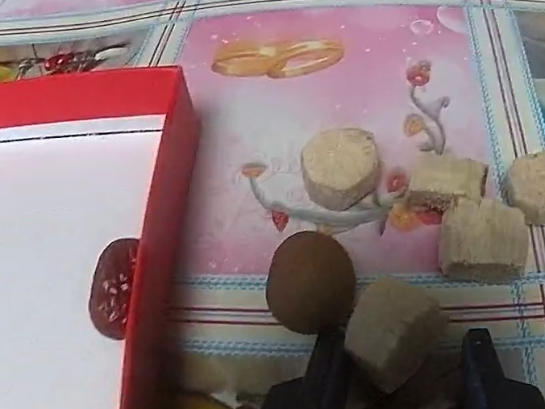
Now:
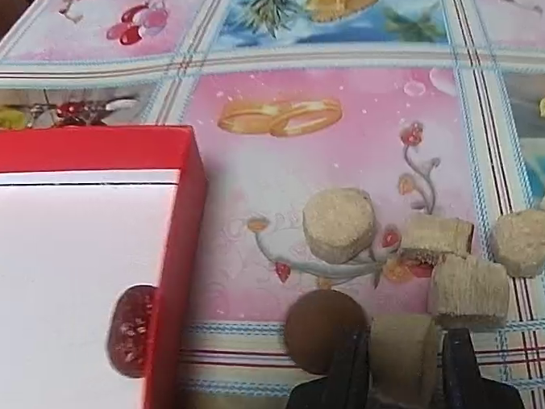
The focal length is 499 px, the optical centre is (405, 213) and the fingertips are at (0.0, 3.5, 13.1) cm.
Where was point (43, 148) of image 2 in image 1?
[28, 100]
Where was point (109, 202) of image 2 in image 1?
[95, 152]
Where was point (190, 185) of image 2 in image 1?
[179, 129]
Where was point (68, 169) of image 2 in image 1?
[54, 121]
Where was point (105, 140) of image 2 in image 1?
[90, 87]
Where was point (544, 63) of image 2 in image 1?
out of view
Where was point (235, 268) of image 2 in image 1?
[229, 217]
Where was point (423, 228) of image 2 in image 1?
[433, 169]
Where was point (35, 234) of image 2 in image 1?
[19, 191]
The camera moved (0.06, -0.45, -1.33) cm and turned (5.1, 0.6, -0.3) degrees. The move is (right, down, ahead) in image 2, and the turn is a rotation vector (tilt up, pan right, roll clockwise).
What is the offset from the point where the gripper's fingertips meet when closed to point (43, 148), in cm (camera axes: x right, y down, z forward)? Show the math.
Same point in image 1: (28, 100)
Lens distortion: too large to triangulate
Estimated depth ≈ 15.6 cm
Right of the camera ≈ -14.1 cm
Down from the camera ≈ -2.5 cm
From the fingertips = (right, down, depth) − fingertips = (-14.1, -2.5, 15.6) − (0.0, 3.5, 13.1) = (-14.1, -6.0, 2.5) cm
Between the fingers? no
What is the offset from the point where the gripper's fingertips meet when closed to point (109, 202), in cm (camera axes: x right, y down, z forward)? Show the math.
Same point in image 1: (95, 152)
Lens distortion: too large to triangulate
Estimated depth ≈ 16.7 cm
Right of the camera ≈ -11.4 cm
Down from the camera ≈ -0.4 cm
From the fingertips = (right, down, depth) − fingertips = (-11.4, -0.4, 16.7) − (0.0, 3.5, 13.1) = (-11.4, -3.9, 3.6) cm
Between the fingers? no
